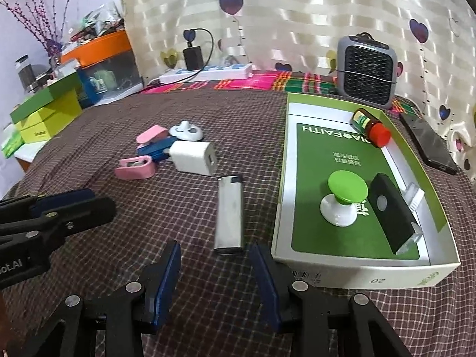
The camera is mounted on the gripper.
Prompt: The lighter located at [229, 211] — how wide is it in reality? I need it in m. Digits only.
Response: 0.021

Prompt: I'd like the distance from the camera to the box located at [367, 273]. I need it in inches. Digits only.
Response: 3.8

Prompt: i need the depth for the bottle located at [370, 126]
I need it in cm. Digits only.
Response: 18.5

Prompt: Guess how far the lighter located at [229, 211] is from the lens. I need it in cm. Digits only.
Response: 16.3

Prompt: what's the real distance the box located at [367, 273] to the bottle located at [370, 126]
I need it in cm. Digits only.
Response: 17.6

